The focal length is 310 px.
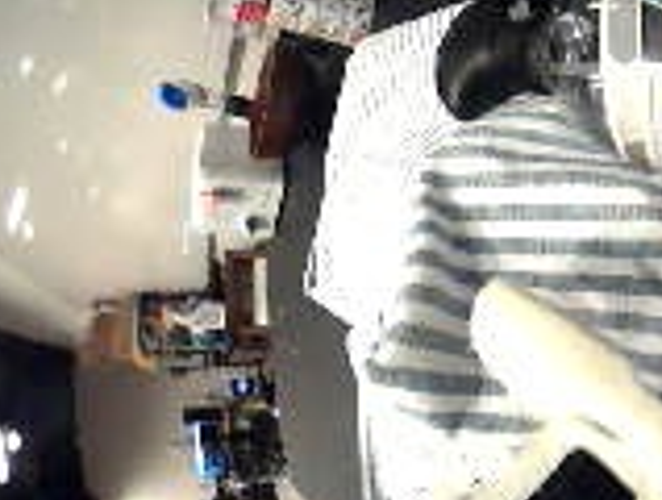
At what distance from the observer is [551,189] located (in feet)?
0.296

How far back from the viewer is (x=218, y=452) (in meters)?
4.298

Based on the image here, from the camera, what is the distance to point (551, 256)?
0.090 meters

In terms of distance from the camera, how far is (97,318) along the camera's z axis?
7.057ft

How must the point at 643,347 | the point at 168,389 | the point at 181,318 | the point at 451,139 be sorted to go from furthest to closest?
1. the point at 168,389
2. the point at 181,318
3. the point at 451,139
4. the point at 643,347

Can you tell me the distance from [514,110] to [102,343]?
280.9 cm

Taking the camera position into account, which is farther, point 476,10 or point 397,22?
point 397,22

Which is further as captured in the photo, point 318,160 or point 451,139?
point 318,160

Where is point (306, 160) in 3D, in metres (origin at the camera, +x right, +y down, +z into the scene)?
(-0.045, -0.158, 0.550)

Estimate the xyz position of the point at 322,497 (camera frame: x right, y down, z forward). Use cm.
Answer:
(-2.1, 38.8, 40.7)

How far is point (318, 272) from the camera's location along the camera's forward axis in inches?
15.35

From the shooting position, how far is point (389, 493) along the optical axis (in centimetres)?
23.0

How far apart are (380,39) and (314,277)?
281 mm

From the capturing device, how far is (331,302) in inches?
13.97

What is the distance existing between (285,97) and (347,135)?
111mm

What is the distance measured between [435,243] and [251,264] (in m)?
1.556

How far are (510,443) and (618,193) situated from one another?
3.51 inches

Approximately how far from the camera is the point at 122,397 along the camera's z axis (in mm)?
4732

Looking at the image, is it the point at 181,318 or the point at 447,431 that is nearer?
the point at 447,431

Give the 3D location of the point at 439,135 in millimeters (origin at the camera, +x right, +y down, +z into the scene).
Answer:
(73, -81, 205)

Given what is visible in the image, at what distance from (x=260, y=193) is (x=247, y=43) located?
0.372 metres

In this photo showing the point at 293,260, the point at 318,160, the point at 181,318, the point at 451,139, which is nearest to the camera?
the point at 451,139

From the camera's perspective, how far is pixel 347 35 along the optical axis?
1.138ft
